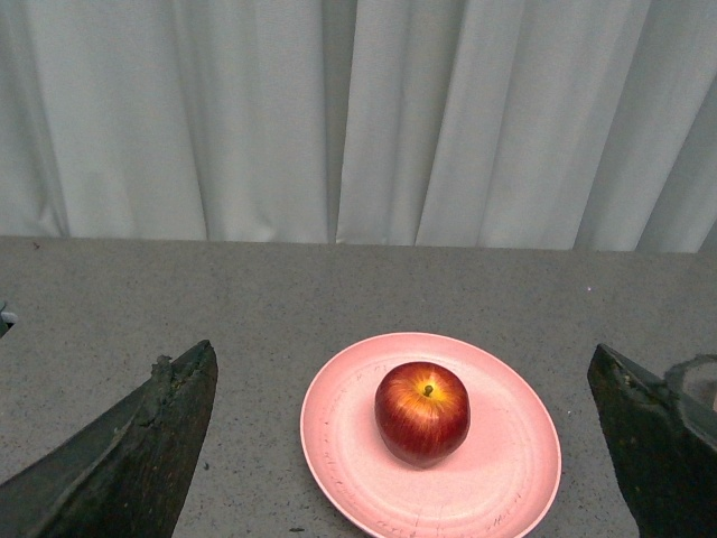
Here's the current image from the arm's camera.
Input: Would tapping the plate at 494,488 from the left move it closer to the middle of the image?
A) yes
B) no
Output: B
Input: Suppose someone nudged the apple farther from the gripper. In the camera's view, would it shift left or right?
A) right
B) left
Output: A
